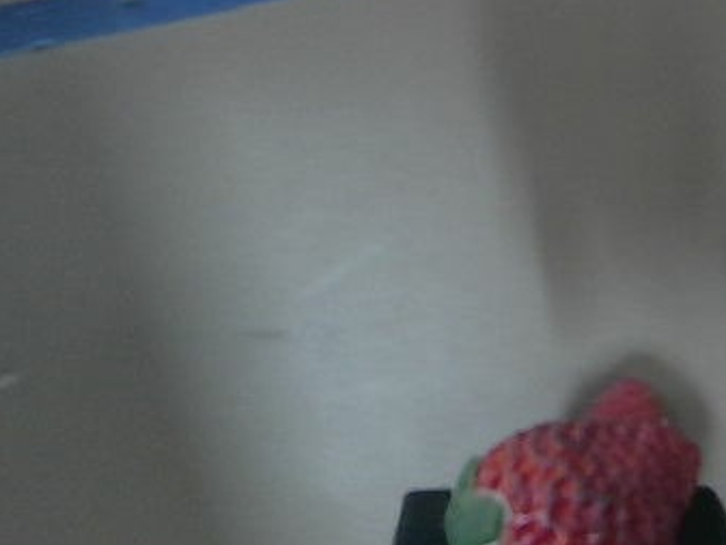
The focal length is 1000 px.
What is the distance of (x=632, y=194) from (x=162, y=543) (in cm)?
12.9

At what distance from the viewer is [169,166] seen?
0.210 metres

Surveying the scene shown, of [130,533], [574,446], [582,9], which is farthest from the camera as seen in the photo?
[130,533]

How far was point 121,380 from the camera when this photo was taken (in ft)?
0.739

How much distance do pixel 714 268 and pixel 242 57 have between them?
10.3 cm

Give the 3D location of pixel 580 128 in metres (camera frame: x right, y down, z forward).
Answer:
(0.043, -0.028, 0.192)

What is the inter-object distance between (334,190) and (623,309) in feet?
0.208

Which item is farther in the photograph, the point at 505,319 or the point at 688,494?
the point at 505,319

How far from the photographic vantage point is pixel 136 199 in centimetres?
21.4

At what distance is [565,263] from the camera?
20.0 centimetres

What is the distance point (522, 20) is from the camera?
0.618 ft

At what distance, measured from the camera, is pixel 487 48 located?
191 millimetres

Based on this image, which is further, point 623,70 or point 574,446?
point 623,70

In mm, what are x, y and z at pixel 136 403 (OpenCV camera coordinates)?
(-48, 28, 226)

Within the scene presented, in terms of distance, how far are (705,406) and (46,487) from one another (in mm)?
145

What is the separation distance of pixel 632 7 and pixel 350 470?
0.113 m

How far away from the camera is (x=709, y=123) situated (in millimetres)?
187

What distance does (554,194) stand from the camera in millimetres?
196

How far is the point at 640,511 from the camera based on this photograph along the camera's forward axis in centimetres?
13.2

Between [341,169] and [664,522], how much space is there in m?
0.099

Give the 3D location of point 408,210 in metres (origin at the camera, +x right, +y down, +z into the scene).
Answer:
(0.009, -0.013, 0.203)

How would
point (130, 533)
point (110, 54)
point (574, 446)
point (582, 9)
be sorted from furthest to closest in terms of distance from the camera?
1. point (130, 533)
2. point (110, 54)
3. point (582, 9)
4. point (574, 446)

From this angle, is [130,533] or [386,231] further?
[130,533]
